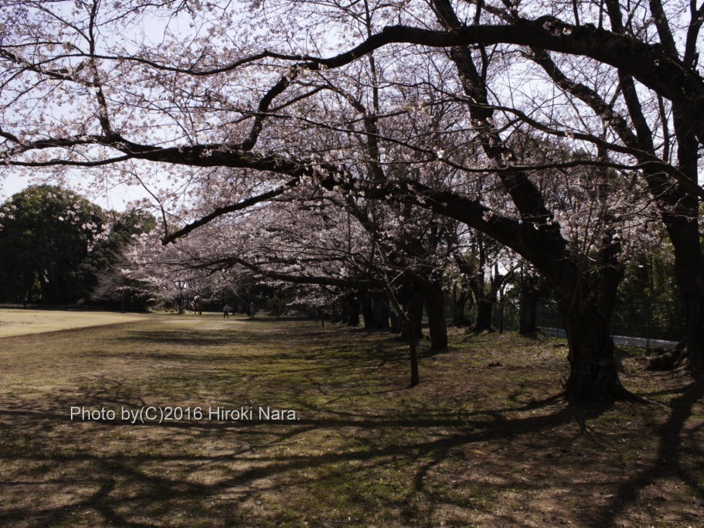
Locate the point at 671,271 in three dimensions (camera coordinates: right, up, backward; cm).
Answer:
(1105, -27, -1987)

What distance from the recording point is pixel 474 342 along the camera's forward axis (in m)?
18.6

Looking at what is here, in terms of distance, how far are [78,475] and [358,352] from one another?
12395 mm

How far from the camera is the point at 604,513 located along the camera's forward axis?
155 inches

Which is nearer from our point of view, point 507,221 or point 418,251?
point 507,221

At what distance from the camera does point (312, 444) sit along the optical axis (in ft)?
18.9

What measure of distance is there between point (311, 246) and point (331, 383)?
3596 millimetres

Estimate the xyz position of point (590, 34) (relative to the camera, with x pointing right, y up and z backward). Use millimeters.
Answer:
(2129, 2053, -5127)

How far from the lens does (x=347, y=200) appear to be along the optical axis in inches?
395

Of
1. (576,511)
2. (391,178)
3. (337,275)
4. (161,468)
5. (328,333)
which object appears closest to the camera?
(576,511)

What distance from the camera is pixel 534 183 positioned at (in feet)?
29.5

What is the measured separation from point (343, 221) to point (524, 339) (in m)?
8.34

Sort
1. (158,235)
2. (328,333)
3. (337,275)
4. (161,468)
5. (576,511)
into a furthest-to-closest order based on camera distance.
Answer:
(328,333), (337,275), (158,235), (161,468), (576,511)

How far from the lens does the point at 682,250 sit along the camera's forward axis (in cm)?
963

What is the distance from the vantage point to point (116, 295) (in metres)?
52.1

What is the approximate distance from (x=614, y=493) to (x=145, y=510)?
3412mm

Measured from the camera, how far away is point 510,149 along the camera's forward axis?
7490mm

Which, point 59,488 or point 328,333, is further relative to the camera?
point 328,333

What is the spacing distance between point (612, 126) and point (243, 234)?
10236 mm

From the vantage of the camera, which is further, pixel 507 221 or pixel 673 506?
pixel 507 221

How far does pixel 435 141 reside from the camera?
7.15 m

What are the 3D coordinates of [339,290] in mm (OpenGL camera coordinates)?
(-556, -1178, -25654)

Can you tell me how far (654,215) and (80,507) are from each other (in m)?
9.42
